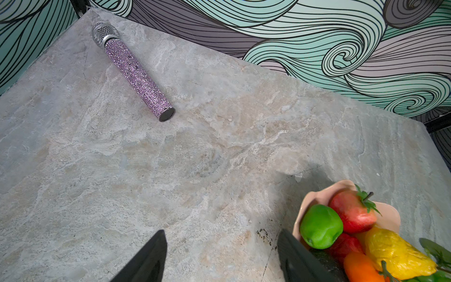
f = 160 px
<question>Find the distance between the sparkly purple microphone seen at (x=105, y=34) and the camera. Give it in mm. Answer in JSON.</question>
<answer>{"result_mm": 314}</answer>
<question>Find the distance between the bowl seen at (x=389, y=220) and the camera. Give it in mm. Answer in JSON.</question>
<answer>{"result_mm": 276}</answer>
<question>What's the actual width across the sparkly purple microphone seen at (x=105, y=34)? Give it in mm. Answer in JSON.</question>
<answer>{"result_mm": 37}</answer>
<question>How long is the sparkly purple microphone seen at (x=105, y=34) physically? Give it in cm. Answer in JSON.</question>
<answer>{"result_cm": 23.2}</answer>
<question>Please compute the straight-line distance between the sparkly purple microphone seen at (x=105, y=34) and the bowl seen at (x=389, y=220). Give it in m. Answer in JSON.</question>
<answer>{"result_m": 0.620}</answer>
